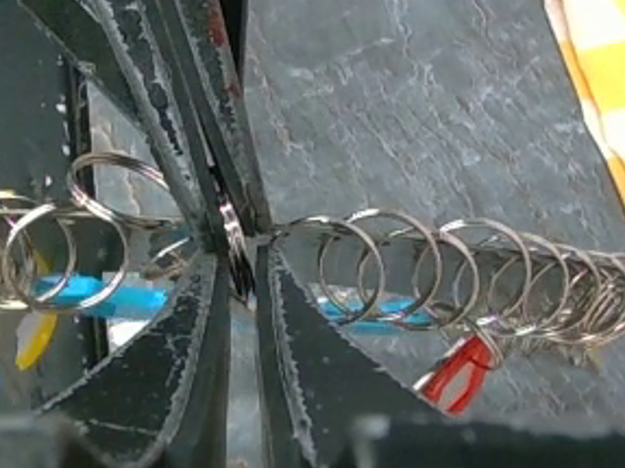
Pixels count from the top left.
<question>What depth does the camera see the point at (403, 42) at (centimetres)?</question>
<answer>33.2 centimeters</answer>
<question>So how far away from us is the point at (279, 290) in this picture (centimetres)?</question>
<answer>12.3 centimeters</answer>
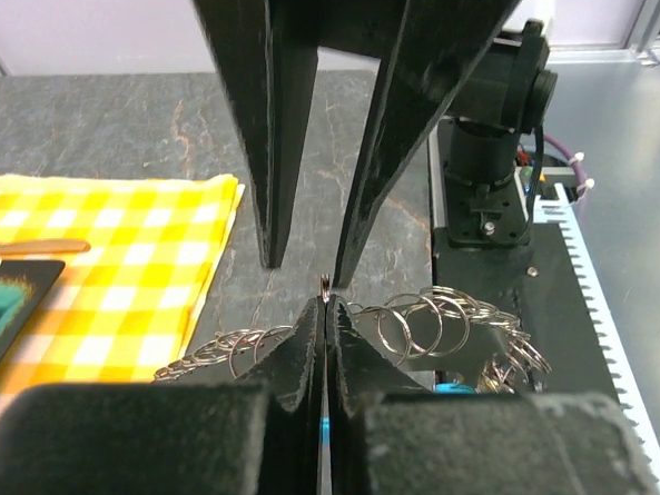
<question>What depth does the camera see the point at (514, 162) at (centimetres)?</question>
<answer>42.5 centimeters</answer>
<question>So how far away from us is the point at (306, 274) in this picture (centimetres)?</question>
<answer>37.9 centimeters</answer>
